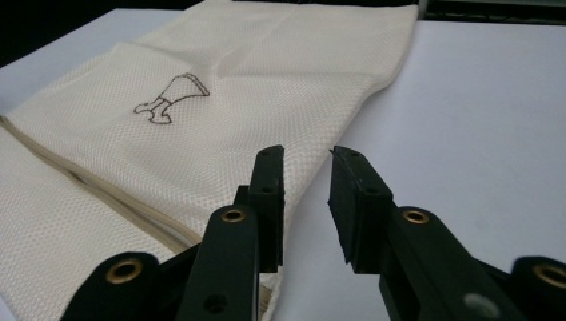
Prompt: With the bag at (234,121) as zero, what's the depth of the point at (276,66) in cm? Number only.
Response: 5.8

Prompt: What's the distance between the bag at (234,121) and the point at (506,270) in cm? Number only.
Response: 22.7

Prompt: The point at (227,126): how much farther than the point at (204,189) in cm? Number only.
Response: 6.1

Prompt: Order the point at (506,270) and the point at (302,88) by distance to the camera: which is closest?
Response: point at (506,270)

